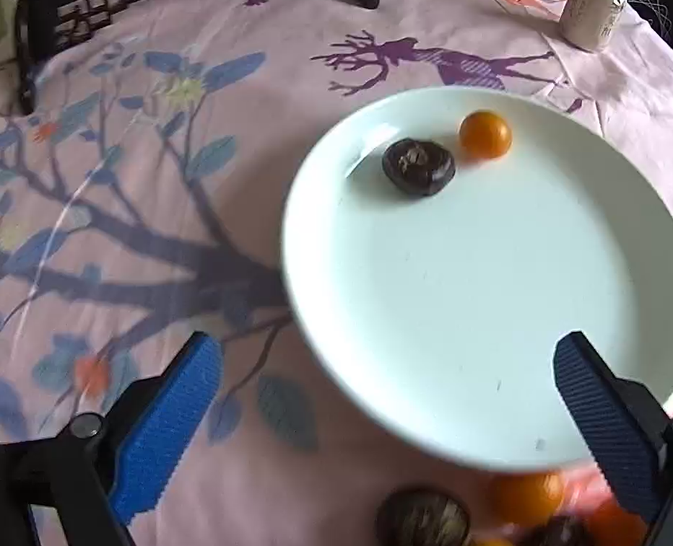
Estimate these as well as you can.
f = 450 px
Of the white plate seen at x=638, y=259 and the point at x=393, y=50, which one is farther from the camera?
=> the point at x=393, y=50
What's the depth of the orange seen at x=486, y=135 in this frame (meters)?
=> approximately 0.266 meters
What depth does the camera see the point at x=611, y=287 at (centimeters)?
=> approximately 24.3 centimeters
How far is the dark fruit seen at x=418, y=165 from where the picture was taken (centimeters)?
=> approximately 26.0 centimeters
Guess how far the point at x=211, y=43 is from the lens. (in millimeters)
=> approximately 362 millimeters
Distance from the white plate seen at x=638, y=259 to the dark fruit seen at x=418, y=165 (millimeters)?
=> approximately 163 millimeters
